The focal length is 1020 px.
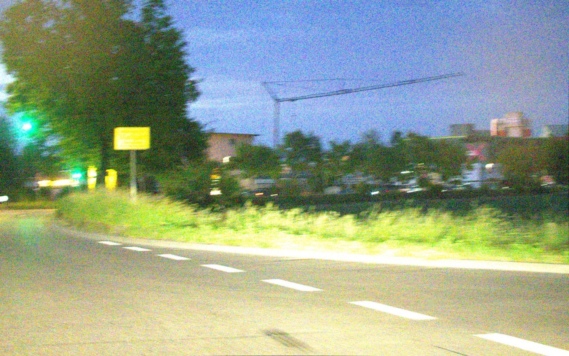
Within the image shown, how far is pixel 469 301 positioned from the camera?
11.7 m

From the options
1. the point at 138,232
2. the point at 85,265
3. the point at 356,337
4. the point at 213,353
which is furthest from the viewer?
the point at 138,232

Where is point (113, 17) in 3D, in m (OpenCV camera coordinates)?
(-6.85, -6.30, 41.24)

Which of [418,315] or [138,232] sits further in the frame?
[138,232]

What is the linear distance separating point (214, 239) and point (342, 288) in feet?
27.7

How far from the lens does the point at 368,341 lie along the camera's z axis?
29.5ft

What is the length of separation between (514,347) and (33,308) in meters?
5.84

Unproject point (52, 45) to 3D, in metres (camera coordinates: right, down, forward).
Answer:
(-9.10, -5.05, 40.09)

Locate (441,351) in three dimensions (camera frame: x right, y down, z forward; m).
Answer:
(1.31, 1.44, 8.34)

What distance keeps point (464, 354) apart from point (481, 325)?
1499 millimetres

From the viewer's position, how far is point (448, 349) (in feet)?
27.6

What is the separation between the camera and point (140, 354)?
8.56 meters

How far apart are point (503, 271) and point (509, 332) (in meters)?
5.94

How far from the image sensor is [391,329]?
31.5ft

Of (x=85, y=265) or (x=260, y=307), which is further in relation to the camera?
(x=85, y=265)

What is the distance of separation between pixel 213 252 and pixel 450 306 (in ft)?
32.2

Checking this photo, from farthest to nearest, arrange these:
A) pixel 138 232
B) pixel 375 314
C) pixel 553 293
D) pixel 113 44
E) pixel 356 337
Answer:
pixel 113 44 > pixel 138 232 > pixel 553 293 > pixel 375 314 > pixel 356 337

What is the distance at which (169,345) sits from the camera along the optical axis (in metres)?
8.98

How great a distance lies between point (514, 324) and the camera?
976cm

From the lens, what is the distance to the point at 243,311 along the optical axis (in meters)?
11.1

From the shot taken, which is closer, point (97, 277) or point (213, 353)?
point (213, 353)

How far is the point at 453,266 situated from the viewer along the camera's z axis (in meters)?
15.7

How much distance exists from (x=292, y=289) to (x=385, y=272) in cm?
253
